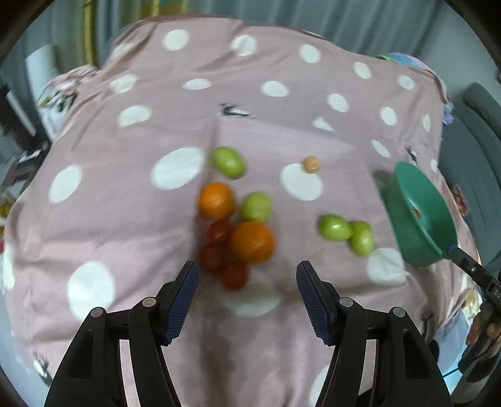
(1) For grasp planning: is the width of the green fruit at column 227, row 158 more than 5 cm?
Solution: No.
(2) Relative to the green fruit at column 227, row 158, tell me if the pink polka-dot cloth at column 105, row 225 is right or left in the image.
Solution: Left.
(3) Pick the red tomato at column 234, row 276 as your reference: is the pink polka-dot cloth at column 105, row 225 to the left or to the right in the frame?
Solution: Left.
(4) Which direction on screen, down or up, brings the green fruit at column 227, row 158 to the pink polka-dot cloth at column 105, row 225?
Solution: Down.
